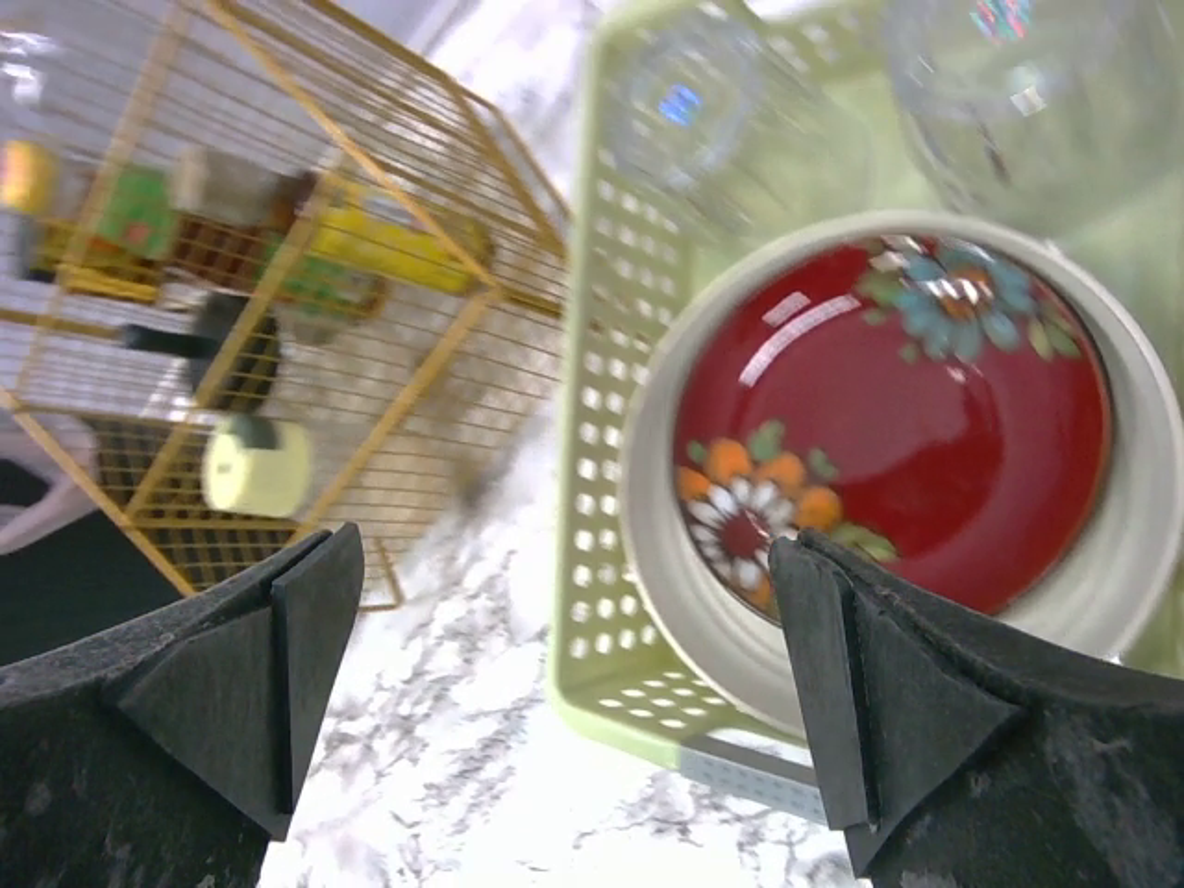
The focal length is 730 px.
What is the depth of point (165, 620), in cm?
9.4
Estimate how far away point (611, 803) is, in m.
0.369
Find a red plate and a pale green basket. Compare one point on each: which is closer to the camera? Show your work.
Red plate: at (901, 398), depth: about 25.6 cm
Pale green basket: at (622, 689), depth: about 29.6 cm
Comparison: 25.6 < 29.6
Closer to the camera: red plate
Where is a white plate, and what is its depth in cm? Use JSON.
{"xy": [1096, 602], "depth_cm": 23.2}
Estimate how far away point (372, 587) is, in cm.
50.9
